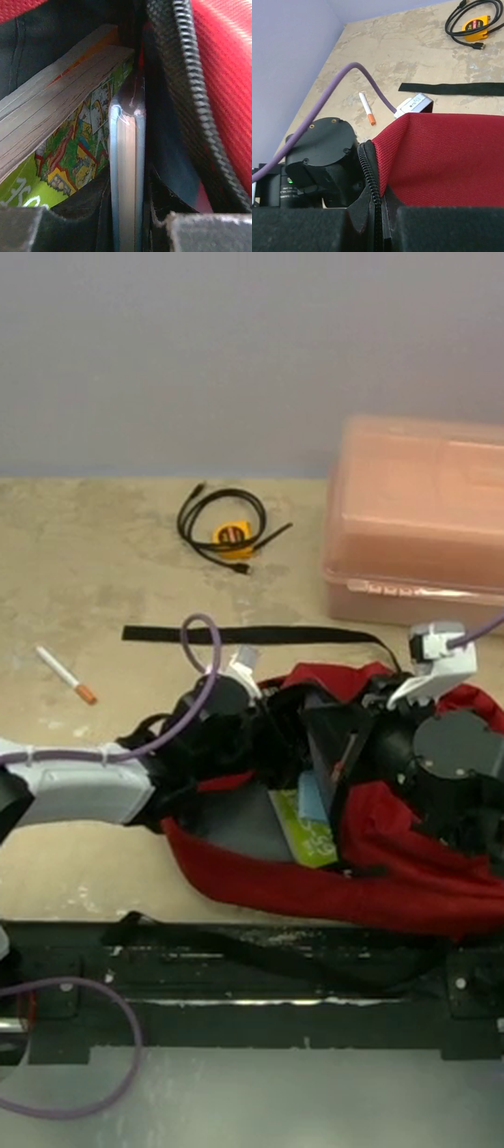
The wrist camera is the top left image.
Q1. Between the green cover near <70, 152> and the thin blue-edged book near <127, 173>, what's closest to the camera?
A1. The thin blue-edged book, I think.

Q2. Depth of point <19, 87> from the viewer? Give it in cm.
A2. 16.4 centimetres or so.

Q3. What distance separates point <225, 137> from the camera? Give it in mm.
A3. Its depth is about 69 millimetres.

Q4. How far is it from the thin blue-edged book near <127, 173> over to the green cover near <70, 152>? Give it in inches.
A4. I get 3.3 inches.

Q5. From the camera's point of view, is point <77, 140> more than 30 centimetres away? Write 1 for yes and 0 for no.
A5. 0

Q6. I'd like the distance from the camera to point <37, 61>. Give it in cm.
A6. Approximately 17.2 centimetres.

